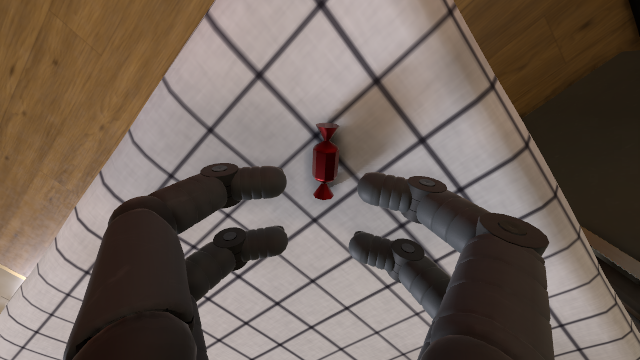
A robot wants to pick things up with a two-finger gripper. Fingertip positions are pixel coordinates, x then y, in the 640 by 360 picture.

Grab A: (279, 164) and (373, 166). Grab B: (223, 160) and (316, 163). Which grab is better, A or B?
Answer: A

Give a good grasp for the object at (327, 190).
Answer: [[295, 160], [356, 161]]

